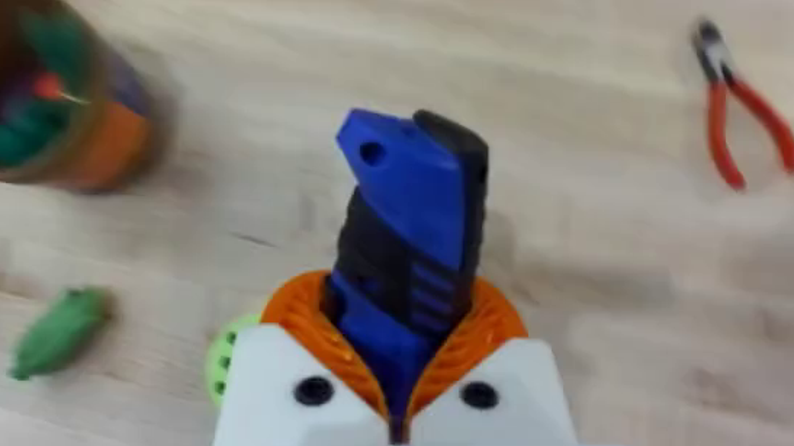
the green vegetable seen at (60,333) est. width ... 1.5 inches
the green vegetable seen at (60,333) depth ... 16.3 inches
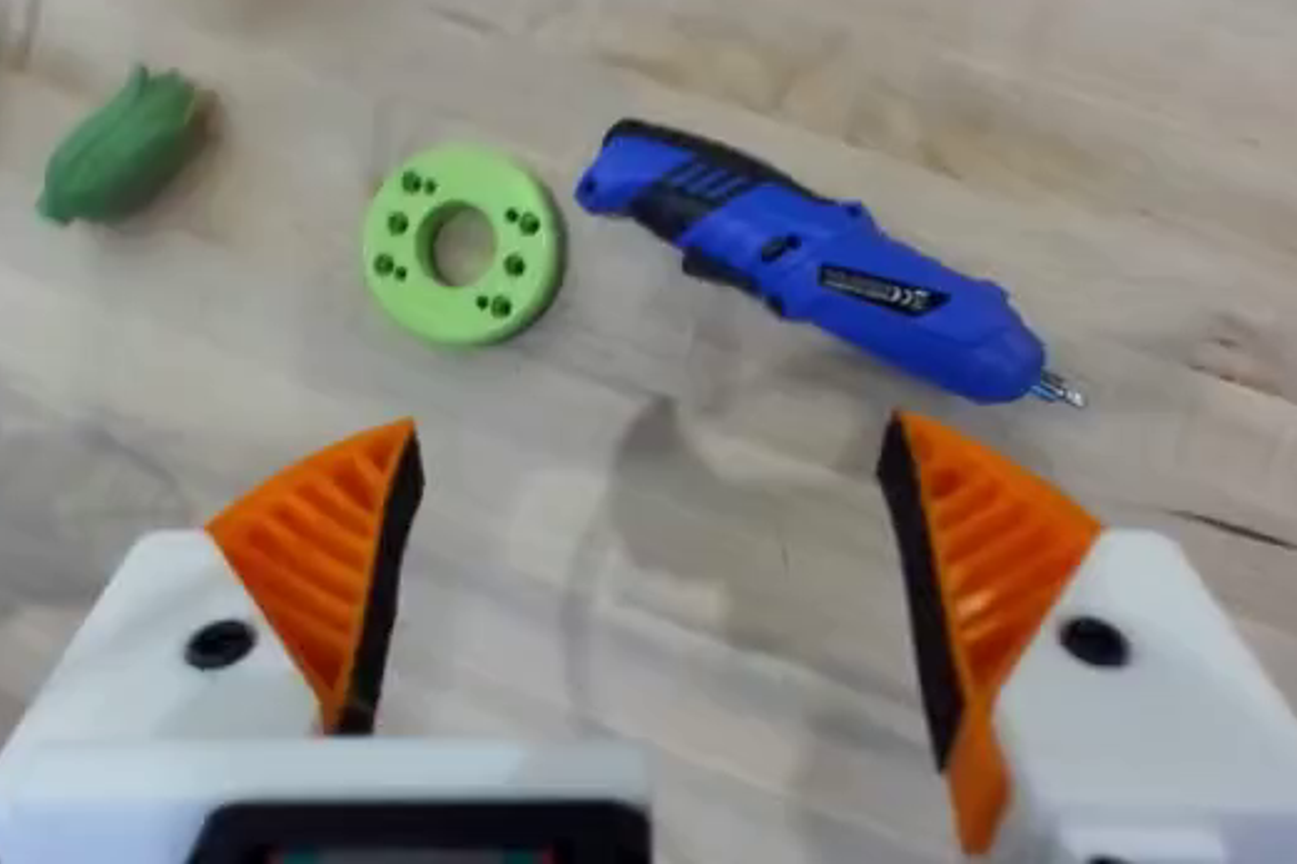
the green disc est. width ... 3.5 inches
the green disc depth ... 15.9 inches
